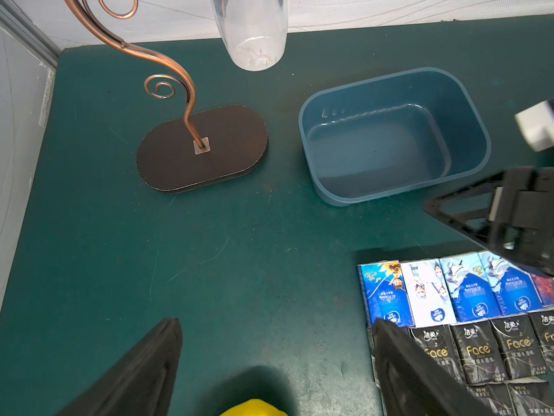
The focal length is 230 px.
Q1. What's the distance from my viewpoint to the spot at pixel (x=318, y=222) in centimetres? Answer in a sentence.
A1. It's roughly 35.2 cm from the lens.

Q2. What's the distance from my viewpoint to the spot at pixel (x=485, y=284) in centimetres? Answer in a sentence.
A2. It's roughly 29.5 cm from the lens.

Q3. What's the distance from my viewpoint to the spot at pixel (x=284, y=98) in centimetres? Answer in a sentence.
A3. It's roughly 40.6 cm from the lens.

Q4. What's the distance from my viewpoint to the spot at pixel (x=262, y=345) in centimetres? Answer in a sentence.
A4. It's roughly 31.9 cm from the lens.

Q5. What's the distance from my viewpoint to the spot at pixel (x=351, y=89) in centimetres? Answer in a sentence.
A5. It's roughly 33.9 cm from the lens.

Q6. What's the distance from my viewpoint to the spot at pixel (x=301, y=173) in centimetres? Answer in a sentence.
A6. It's roughly 37.2 cm from the lens.

